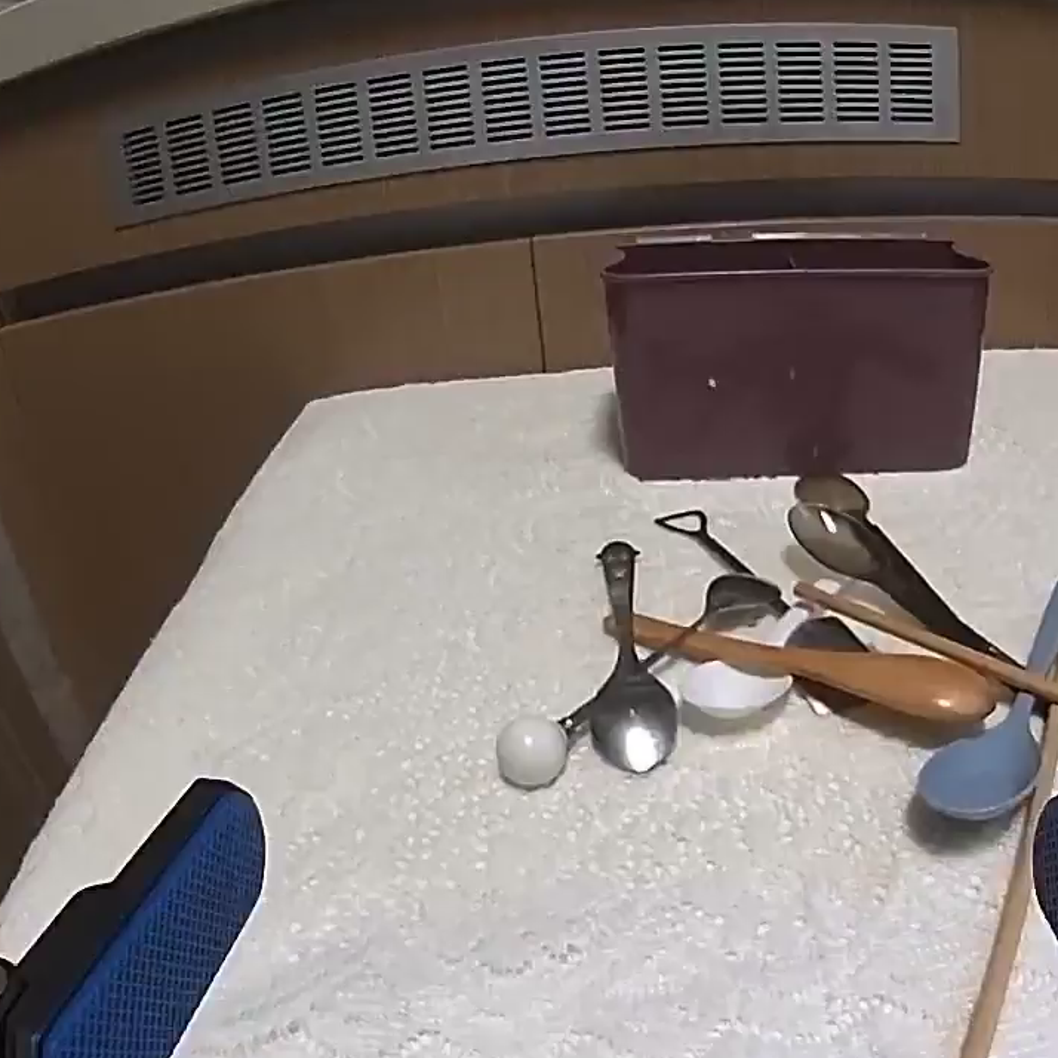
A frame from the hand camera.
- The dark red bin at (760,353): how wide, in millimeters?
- 177 millimeters wide.
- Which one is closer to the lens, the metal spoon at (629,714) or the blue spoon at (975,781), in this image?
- The blue spoon is in front.
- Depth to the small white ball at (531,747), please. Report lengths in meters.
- About 0.273 meters from the camera.
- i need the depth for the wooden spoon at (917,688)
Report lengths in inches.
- About 10.8 inches.
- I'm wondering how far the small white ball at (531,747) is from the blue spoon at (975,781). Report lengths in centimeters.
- I'd say 13.4 centimeters.
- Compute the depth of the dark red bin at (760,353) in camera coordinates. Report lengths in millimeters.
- It's about 419 millimeters away.
